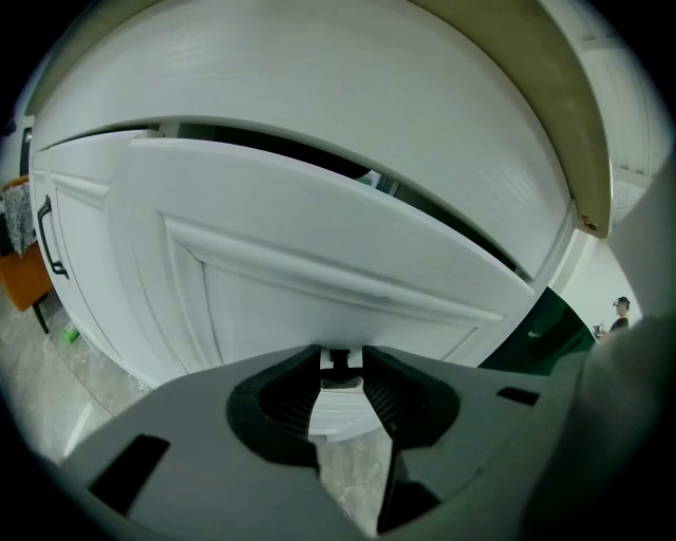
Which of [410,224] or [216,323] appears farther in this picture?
[216,323]

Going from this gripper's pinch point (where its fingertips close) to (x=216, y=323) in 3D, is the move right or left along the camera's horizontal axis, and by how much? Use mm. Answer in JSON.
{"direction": "left", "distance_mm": 90}

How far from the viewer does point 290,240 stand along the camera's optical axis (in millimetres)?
62

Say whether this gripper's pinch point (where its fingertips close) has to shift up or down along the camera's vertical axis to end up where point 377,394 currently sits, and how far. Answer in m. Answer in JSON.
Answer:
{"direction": "down", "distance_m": 0.025}

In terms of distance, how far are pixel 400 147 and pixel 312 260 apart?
61 millimetres

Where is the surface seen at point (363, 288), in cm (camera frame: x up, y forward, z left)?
(-1.0, 7.5, -1.1)

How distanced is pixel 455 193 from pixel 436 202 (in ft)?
0.039

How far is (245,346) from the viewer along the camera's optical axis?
0.096 meters

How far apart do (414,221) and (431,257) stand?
0.071 feet

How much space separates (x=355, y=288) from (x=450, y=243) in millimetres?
53

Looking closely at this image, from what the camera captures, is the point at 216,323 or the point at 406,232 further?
the point at 216,323

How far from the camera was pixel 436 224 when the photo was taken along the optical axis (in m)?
0.067

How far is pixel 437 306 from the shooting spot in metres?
0.087

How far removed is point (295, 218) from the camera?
58mm

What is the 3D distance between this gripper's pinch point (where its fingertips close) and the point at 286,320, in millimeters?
51

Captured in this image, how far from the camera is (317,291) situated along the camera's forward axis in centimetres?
7.6

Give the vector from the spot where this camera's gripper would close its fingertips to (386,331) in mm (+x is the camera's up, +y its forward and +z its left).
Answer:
(13, -14, -22)

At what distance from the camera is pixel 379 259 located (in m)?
0.071

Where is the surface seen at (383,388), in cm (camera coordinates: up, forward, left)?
(-6.8, 7.6, -2.5)

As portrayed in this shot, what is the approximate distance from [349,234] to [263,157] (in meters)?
0.044

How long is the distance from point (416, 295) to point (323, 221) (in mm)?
63

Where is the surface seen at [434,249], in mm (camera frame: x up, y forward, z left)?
(9, 71, -46)

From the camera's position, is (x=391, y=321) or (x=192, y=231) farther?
(x=391, y=321)

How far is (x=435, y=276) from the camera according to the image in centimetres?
7.9

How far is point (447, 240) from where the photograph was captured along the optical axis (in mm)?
69
